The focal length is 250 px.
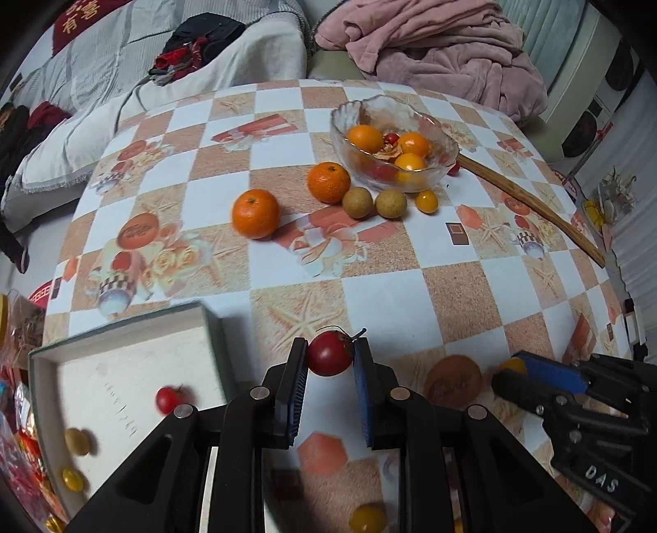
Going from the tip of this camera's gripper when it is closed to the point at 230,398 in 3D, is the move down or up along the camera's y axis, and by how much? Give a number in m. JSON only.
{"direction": "down", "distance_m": 0.031}

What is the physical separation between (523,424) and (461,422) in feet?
0.538

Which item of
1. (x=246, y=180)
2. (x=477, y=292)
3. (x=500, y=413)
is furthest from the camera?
(x=246, y=180)

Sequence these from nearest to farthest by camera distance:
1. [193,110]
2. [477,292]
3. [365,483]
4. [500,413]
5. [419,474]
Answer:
[419,474]
[365,483]
[500,413]
[477,292]
[193,110]

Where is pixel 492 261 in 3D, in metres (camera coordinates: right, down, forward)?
(0.154, -0.018, 0.207)

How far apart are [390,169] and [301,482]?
23.5 cm

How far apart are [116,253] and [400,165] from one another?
11.00 inches

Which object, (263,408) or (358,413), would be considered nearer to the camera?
(263,408)

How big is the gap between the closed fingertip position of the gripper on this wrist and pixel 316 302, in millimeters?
50

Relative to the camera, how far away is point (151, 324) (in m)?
0.134

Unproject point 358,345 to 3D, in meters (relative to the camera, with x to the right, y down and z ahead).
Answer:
(0.012, 0.030, 0.112)

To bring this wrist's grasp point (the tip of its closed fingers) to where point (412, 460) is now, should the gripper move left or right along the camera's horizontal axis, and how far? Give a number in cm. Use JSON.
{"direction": "right", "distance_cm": 2.1}

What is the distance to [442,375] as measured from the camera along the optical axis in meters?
0.160

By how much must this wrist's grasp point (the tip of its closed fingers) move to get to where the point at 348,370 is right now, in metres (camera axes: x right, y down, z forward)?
(0.012, 0.024, 0.027)

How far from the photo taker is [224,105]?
0.906 ft

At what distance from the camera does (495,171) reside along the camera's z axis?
10.83 inches

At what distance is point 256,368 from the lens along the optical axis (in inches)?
6.02

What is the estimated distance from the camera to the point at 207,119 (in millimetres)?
264

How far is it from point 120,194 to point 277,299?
0.237m

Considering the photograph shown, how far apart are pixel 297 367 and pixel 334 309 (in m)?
0.084

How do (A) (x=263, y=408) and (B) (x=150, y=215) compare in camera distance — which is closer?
(A) (x=263, y=408)

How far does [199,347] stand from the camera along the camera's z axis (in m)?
0.152

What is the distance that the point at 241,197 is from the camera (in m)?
0.173

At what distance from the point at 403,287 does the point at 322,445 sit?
4.98 inches

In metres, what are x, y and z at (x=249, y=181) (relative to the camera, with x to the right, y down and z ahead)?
(-0.078, -0.094, 0.219)

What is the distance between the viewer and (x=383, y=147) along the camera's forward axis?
9.01 inches
